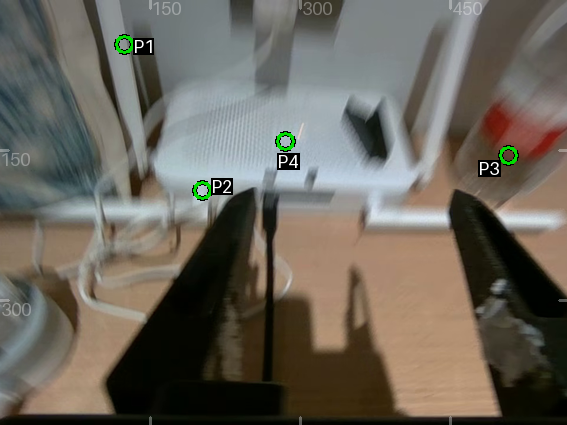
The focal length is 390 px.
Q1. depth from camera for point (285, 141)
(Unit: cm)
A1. about 33.8 cm

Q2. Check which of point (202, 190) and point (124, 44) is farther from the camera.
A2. point (202, 190)

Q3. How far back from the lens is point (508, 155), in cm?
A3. about 28.4 cm

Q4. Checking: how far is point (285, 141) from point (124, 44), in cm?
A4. about 13.9 cm

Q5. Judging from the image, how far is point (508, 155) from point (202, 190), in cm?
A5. about 23.8 cm

